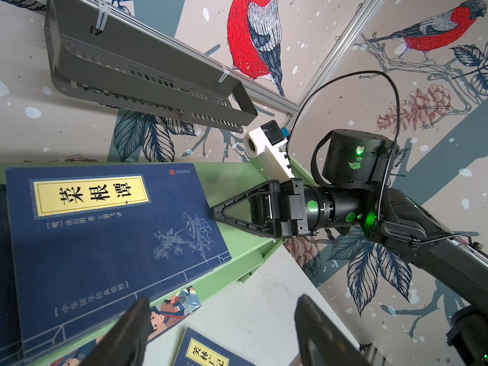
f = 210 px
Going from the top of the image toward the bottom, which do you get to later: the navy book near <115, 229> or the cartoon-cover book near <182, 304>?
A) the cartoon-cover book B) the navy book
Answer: A
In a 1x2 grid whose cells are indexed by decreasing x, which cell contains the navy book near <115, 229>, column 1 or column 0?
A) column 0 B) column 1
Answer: B
